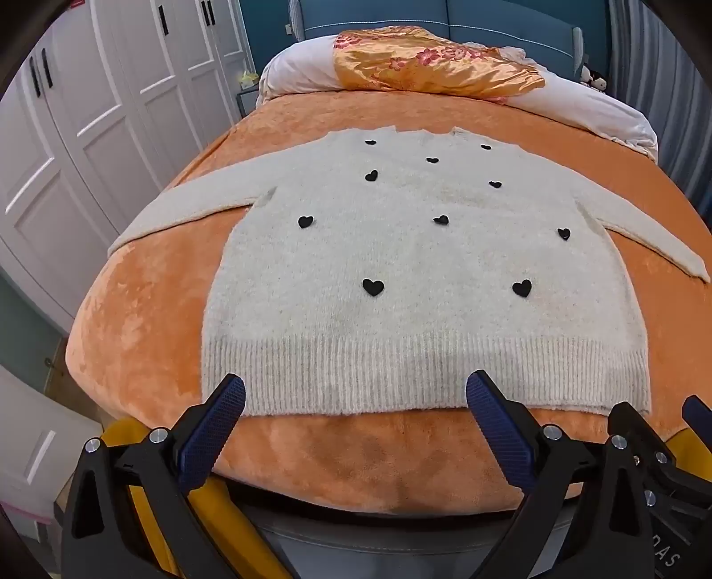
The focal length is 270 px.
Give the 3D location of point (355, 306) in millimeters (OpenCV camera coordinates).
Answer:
(-1, 7, 248)

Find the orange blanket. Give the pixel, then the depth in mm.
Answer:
(134, 348), 246 mm

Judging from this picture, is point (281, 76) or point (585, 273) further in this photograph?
point (281, 76)

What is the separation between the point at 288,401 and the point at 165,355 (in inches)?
6.08

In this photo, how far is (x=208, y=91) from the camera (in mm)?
1153

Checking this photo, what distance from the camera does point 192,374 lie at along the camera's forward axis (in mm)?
225

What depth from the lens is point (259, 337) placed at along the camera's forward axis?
0.236m

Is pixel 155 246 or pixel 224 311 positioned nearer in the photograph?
pixel 224 311

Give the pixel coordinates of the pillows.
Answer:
[601,116]

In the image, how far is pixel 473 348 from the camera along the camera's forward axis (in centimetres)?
21.2

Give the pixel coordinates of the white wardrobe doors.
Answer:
[89, 112]

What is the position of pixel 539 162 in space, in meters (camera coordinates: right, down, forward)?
(0.346, -0.259, 0.393)

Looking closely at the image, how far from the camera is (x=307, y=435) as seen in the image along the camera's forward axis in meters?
0.193

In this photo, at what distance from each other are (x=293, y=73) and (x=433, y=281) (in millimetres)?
1062

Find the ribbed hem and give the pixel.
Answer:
(401,374)

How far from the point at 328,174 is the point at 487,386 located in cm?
38.4

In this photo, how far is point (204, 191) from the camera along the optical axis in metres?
0.419

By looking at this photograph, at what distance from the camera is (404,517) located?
0.199 meters

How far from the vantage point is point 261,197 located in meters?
0.360

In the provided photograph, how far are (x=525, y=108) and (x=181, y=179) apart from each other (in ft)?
3.511

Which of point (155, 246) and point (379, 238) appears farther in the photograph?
point (155, 246)
